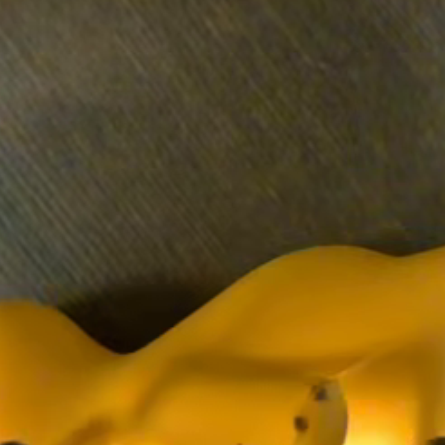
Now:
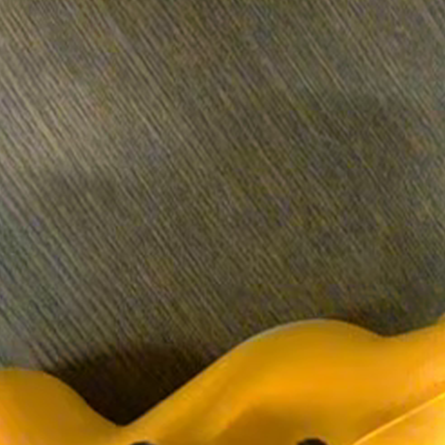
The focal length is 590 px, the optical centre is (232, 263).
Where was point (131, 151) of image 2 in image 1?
[117, 87]
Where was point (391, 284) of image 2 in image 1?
[394, 217]
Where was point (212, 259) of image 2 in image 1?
[206, 197]
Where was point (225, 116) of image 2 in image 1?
[213, 47]
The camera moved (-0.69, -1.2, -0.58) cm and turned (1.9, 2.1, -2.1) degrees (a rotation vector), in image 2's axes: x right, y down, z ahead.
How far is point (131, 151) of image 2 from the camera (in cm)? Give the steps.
Match in image 1: (117, 87)
Lens distortion: small
Corrected for the turn = (117, 87) rotated by (-1.9, -2.1, 2.1) degrees = (102, 102)
Disparity in y = 102 − 151 = -49 px
Pixels from centre = 102 − 263 = -161 px
Depth = (focal length × move down − pixels from centre × move ahead) / disparity = (590 × (-1.2) − (-161) × (-0.58)) / (-49) = (-708 − 93.38) / (-49) = -801.38 / (-49) = 16.4 cm
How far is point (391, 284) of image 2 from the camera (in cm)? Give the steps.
Match in image 1: (394, 217)
Lens distortion: small
Corrected for the turn = (394, 217) rotated by (-1.9, -2.1, 2.1) degrees = (372, 242)
Disparity in y = 242 − 284 = -42 px
Pixels from centre = 242 − 263 = -21 px
Depth = (focal length × move down − pixels from centre × move ahead) / disparity = (590 × (-1.2) − (-21) × (-0.58)) / (-42) = (-708 − 12.18) / (-42) = -720.18 / (-42) = 17.1 cm
